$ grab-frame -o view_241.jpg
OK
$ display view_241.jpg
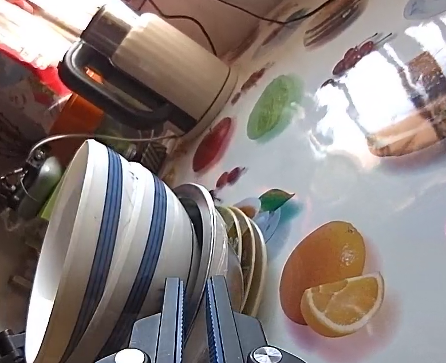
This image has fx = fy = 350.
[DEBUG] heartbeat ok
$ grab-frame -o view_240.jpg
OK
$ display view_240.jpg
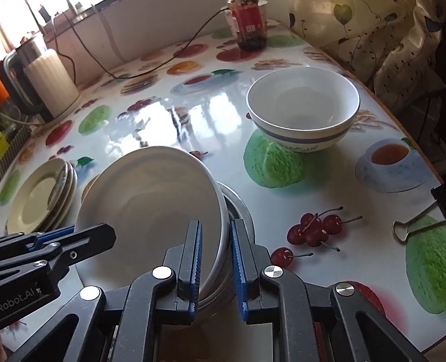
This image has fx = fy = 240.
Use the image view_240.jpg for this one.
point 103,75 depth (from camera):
61.4 centimeters
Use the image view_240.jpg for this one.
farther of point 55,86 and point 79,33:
point 79,33
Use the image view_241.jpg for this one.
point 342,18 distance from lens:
34.1 centimeters
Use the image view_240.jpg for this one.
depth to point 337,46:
46.1 centimeters
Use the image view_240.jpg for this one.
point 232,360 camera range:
13.5 centimeters
